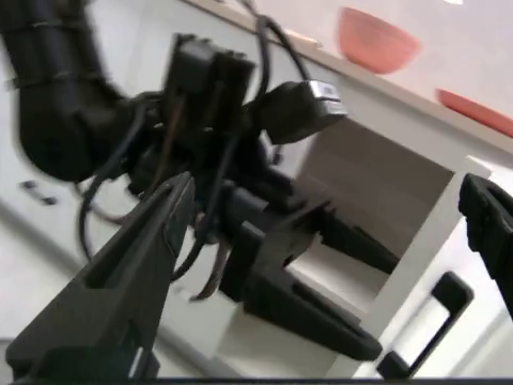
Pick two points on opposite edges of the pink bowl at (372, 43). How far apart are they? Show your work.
Actual size ≈ 12.3 cm
Opposite edges: (339, 28), (409, 60)
Apparent size = √((409 - 339)² + (60 - 28)²) = 77 px
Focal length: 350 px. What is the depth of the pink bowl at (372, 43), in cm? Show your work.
Depth = focal length × actual size / apparent size = 350 × 12.3 / 77 = 55.9 cm
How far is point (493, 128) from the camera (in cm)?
48.2
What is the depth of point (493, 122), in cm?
48.2
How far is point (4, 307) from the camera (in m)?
0.80
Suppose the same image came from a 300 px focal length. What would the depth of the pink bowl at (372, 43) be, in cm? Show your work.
Depth = focal length × actual size / apparent size = 300 × 12.3 / 77 = 47.9 cm
